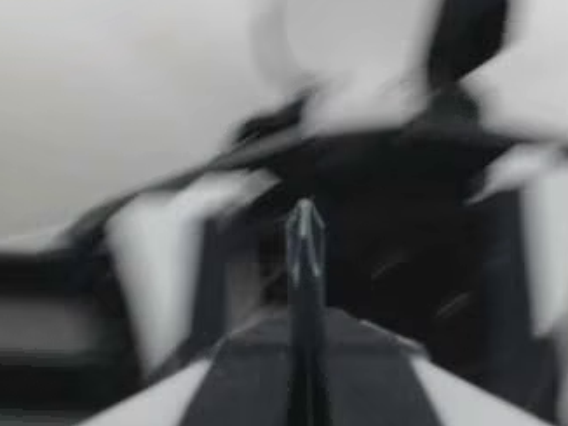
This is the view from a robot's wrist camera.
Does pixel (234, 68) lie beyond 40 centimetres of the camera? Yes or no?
yes
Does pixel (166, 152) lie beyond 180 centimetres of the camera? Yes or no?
no
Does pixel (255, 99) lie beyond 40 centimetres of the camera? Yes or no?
yes
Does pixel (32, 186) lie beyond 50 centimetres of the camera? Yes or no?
yes
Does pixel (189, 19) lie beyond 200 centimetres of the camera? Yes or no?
no
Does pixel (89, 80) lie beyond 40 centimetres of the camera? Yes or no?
yes
